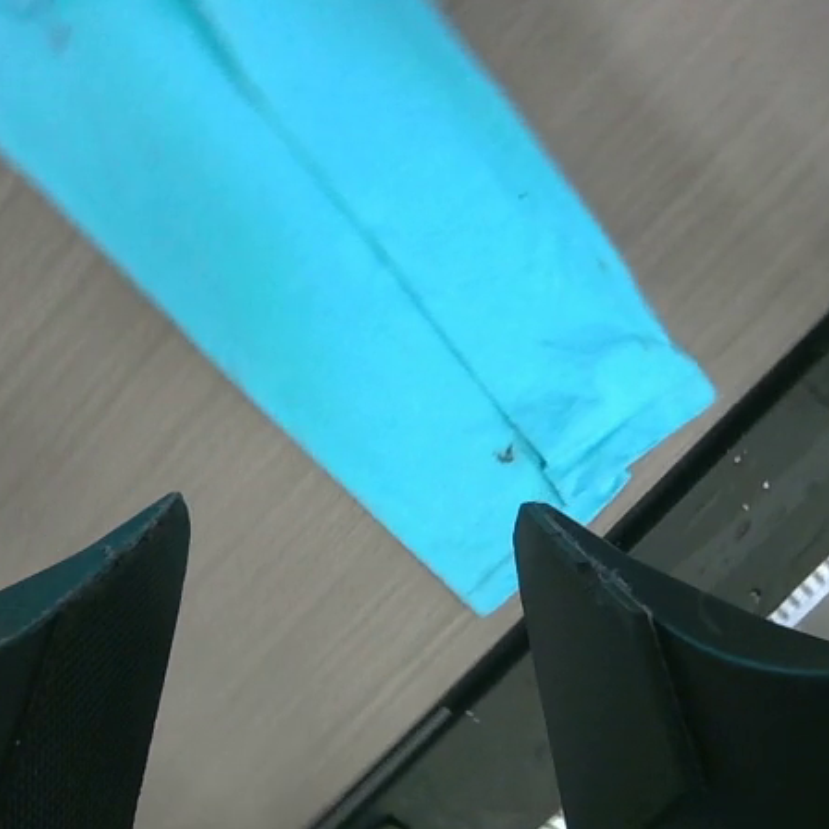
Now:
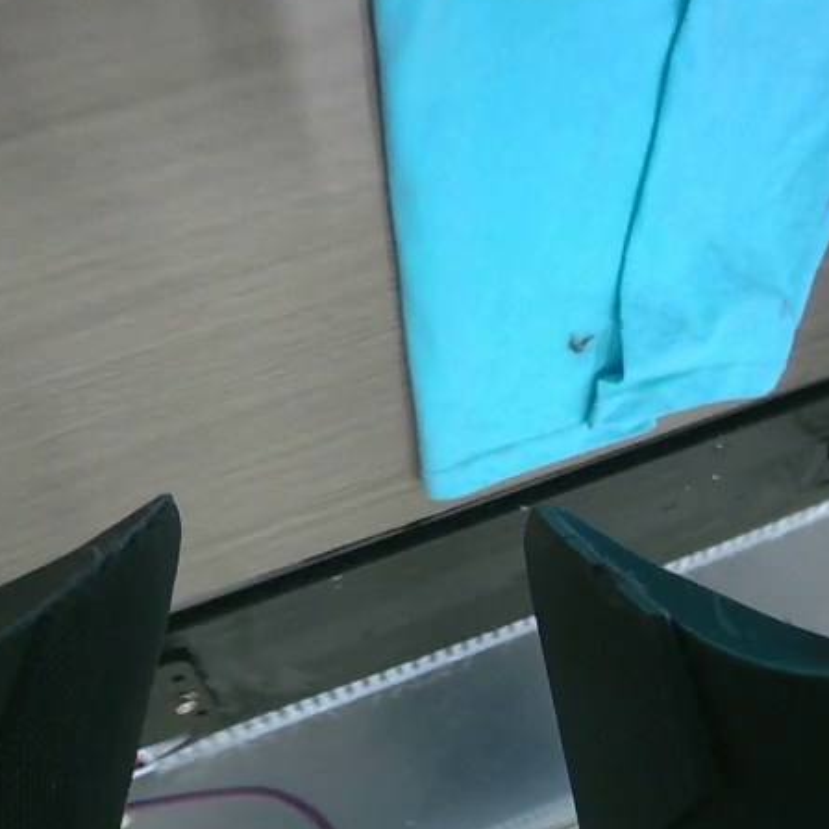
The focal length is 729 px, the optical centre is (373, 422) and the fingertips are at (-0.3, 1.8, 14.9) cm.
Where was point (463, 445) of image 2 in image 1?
[473, 567]
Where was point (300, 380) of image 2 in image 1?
[330, 574]
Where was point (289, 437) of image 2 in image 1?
[350, 617]
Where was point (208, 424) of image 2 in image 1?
[290, 633]
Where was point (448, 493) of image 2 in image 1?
[490, 606]
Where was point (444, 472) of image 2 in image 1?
[473, 592]
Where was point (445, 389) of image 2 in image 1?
[425, 537]
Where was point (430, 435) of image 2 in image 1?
[441, 572]
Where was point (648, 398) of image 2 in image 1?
[599, 461]
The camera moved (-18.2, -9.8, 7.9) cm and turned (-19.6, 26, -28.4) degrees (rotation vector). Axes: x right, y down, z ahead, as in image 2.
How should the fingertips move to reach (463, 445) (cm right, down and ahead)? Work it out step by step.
Same point in image 1: (473, 567)
Lens distortion: small
Without the rotation = (473, 567) rotated by (19.6, -26, 28.4) degrees = (123, 268)
Shift in x = 123 - 463 = -340 px
Pixels from centre = 123 - 373 = -250 px
Depth = (focal length * move right - pixels from centre * move ahead) / shift = (729 * (-18.2) - (-250) * 7.9) / (-340) = (-13267.8 - (-1975)) / (-340) = -11292.8 / (-340) = 33.2 cm
Right of the camera = (x - centre x) * depth / focal length = (463 - 373) * 33.2 / 729 = 4.1 cm
Down from the camera = (y - centre y) * depth / focal length = (445 - 422) * 33.2 / 729 = 1.0 cm
Offset = (right, down, depth) - fingertips = (4.1, 1.0, 33.2) - (-0.3, 1.8, 14.9) = (4.4, -0.8, 18.3) cm
Between the fingers? no
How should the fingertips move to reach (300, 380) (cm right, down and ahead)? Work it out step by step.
Same point in image 1: (330, 574)
Lens distortion: small
Without the rotation = (330, 574) rotated by (19.6, -26, 28.4) degrees = (-40, 195)
Shift in x = -40 - 300 = -340 px
Pixels from centre = -40 - 373 = -413 px
Depth = (focal length * move right - pixels from centre * move ahead) / shift = (729 * (-18.2) - (-413) * 7.9) / (-340) = (-13267.8 - (-3262.7)) / (-340) = -10005.1 / (-340) = 29.4 cm
Right of the camera = (x - centre x) * depth / focal length = (300 - 373) * 29.4 / 729 = -2.9 cm
Down from the camera = (y - centre y) * depth / focal length = (380 - 422) * 29.4 / 729 = -1.7 cm
Offset = (right, down, depth) - fingertips = (-2.9, -1.7, 29.4) - (-0.3, 1.8, 14.9) = (-2.6, -3.5, 14.5) cm
Between the fingers? no
